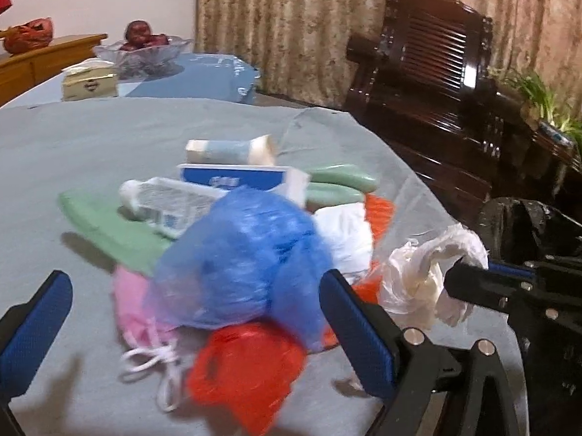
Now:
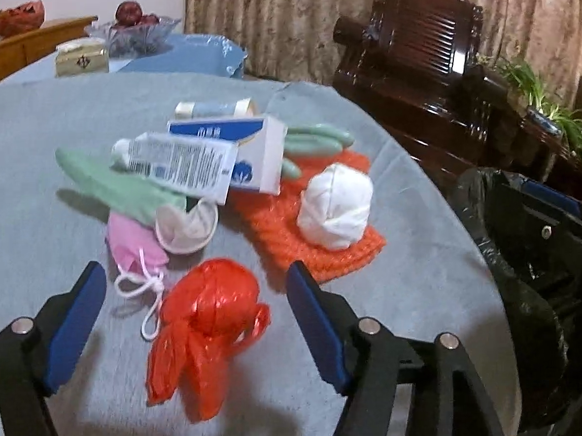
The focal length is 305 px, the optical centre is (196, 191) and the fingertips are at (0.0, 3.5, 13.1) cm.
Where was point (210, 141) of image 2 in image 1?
[225, 191]
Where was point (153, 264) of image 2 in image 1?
[164, 330]
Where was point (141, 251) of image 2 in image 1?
[152, 318]
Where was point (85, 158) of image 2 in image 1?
[91, 200]
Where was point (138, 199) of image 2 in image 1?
[148, 253]
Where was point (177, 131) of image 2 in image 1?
[190, 178]
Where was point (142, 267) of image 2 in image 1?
[153, 335]
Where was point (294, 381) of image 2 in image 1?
[308, 409]
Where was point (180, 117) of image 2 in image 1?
[192, 156]
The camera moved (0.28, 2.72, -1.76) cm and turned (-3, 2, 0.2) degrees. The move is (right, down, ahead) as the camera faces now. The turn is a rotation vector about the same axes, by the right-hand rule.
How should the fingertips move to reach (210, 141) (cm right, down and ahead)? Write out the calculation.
In image 1: (225, 191)
Lens distortion: small
With the camera's turn undone = (225, 191) rotated by (3, -2, -0.2) degrees = (214, 175)
Disparity in y = 175 - 141 = 34 px
Pixels from centre = 175 - 191 = -16 px
Depth = (focal length * move down - pixels from centre * move ahead) / disparity = (305 * 2.72 - (-16) * (-1.76)) / 34 = (829.6 - 28.16) / 34 = 801.44 / 34 = 23.6 cm
Right of the camera = (x - centre x) * depth / focal length = (210 - 196) * 23.6 / 305 = 1.1 cm
Down from the camera = (y - centre y) * depth / focal length = (141 - 191) * 23.6 / 305 = -3.9 cm
Offset = (right, down, depth) - fingertips = (1.1, -3.9, 23.6) - (0.0, 3.5, 13.1) = (1.1, -7.4, 10.5) cm
Between the fingers? no
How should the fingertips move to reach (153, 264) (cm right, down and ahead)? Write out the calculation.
In image 1: (164, 330)
Lens distortion: too large to triangulate
Depth: about 18.7 cm
Right of the camera: about -2.8 cm
Down from the camera: about 4.7 cm
Offset = (right, down, depth) - fingertips = (-2.8, 4.7, 18.7) - (0.0, 3.5, 13.1) = (-2.8, 1.2, 5.6) cm
Between the fingers? no
